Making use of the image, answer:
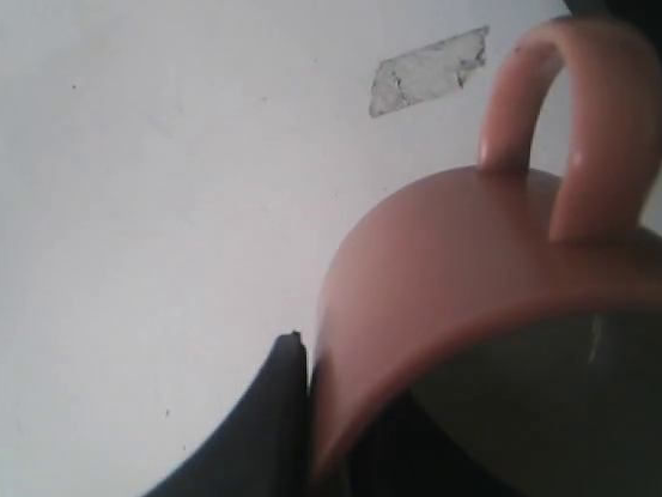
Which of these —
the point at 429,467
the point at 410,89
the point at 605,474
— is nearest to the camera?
the point at 429,467

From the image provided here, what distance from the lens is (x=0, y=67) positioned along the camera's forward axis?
0.237 meters

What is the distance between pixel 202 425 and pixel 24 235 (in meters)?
0.105

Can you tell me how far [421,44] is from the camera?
0.735 feet

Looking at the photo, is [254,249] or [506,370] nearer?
[506,370]

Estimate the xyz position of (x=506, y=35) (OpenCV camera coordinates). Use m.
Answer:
(0.066, -0.080, 0.222)

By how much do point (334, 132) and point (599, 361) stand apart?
131 mm

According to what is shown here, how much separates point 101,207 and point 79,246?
0.058 feet

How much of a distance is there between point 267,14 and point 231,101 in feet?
0.120

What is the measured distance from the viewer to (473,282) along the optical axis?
0.085 meters

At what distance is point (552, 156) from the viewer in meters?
0.220

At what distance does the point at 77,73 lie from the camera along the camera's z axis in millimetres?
235

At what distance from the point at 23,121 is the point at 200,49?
78 millimetres

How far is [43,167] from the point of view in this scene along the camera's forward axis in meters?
0.236

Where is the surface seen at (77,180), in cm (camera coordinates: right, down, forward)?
(-10.2, -2.7, 23.5)

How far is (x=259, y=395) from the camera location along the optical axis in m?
0.093

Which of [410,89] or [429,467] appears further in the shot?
[410,89]

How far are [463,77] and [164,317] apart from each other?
149 millimetres

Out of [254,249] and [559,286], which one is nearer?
[559,286]

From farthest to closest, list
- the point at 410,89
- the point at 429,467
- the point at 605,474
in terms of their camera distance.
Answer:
the point at 410,89 > the point at 605,474 > the point at 429,467

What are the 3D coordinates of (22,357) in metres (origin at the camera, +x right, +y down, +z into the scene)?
(-0.123, 0.043, 0.237)

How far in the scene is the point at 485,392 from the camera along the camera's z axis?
0.135 meters

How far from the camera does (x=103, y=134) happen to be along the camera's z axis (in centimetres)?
23.4
